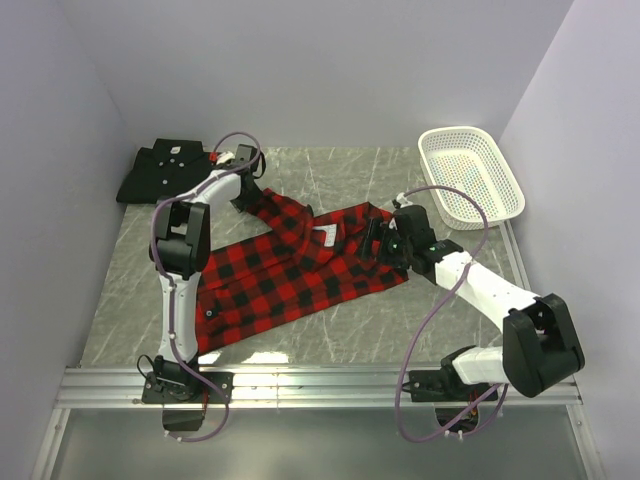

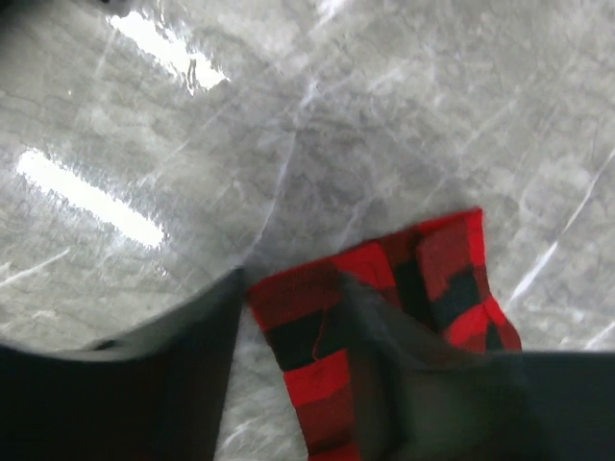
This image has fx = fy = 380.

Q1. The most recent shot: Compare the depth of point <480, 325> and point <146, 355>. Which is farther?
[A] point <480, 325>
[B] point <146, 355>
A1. A

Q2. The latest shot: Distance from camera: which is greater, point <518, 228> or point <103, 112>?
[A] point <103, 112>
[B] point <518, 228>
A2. B

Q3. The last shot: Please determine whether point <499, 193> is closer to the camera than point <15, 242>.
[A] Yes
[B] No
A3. B

